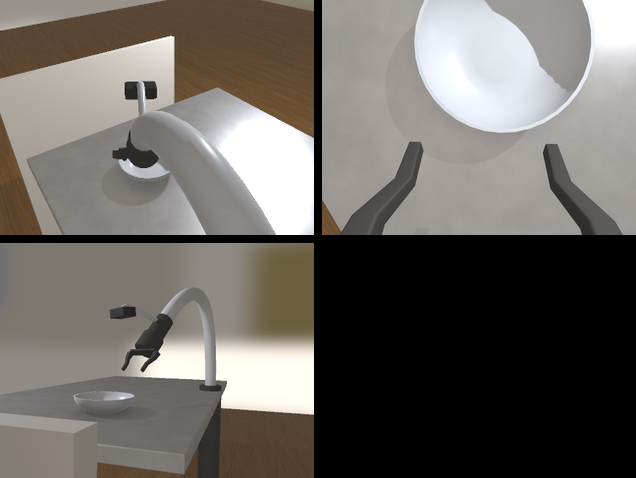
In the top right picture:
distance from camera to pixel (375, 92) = 23.5cm
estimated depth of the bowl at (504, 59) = 22.2cm
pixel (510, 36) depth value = 22.0cm
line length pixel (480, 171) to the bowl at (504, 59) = 11.7cm
